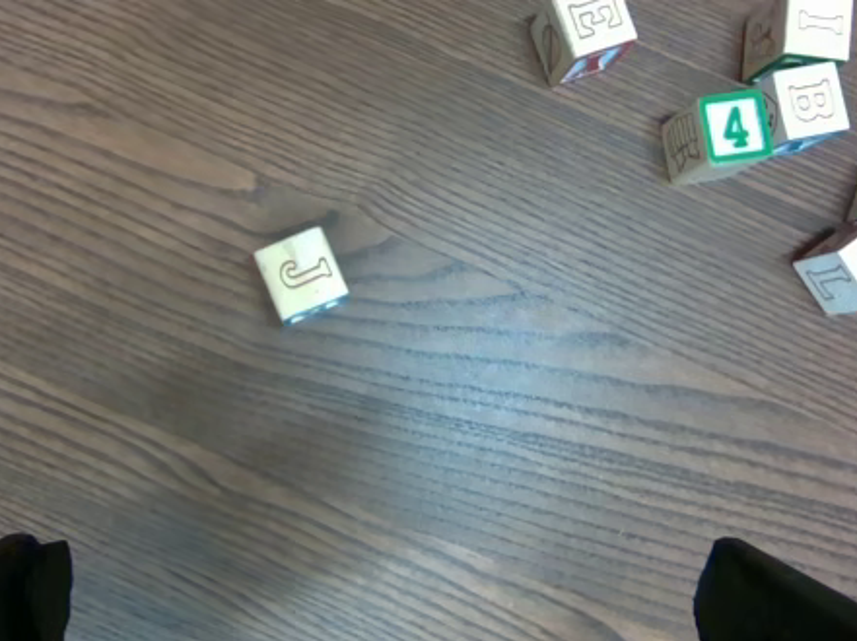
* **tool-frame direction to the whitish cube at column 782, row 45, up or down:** Up.
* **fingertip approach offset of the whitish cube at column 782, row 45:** 23.4 centimetres.
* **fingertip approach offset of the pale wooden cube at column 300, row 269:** 17.4 centimetres.
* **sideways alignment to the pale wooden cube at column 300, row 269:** Left: 2.4 centimetres.
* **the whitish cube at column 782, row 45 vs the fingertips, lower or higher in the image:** Higher.
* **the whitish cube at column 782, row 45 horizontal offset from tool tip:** Right: 18.5 centimetres.
